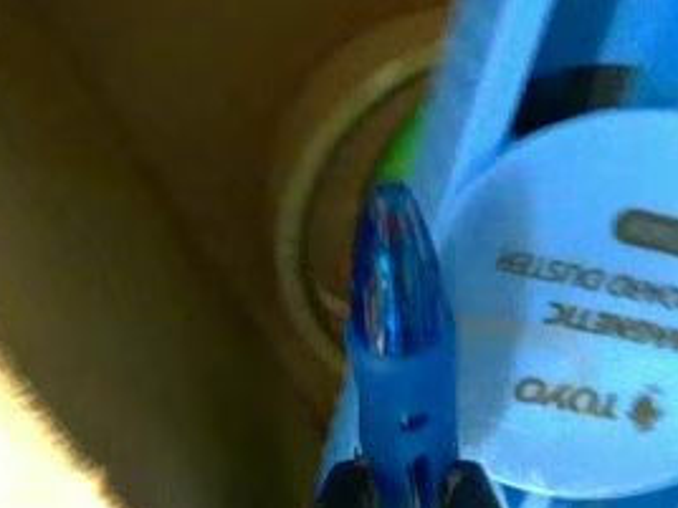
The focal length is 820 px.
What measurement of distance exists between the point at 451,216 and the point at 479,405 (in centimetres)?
2.6

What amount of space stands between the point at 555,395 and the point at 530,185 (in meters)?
0.029

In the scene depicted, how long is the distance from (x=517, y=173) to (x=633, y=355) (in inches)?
1.15

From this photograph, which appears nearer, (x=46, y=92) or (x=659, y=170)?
(x=659, y=170)

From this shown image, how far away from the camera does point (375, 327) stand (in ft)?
0.265

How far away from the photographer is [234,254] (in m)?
0.196

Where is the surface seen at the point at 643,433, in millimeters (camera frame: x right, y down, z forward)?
(40, 24, 107)

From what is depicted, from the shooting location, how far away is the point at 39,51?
15.9 centimetres

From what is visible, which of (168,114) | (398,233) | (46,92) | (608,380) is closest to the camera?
(398,233)

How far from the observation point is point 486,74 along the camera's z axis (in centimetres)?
8.8

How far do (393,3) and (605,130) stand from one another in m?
0.096

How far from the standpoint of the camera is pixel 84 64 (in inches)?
6.69

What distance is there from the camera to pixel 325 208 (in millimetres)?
164

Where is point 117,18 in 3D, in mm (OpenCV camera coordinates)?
(-44, -47, 167)

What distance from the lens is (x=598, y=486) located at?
0.109 m

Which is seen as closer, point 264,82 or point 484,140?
point 484,140

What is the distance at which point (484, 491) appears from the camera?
83 mm

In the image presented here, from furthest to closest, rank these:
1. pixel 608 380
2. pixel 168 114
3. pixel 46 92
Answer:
1. pixel 168 114
2. pixel 46 92
3. pixel 608 380

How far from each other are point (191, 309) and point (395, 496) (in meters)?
0.090

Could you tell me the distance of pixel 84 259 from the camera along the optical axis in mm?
127

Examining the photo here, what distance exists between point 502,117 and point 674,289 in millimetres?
32

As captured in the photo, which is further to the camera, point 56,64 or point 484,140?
point 56,64

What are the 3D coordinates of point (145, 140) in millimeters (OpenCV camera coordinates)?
(-41, -25, 179)
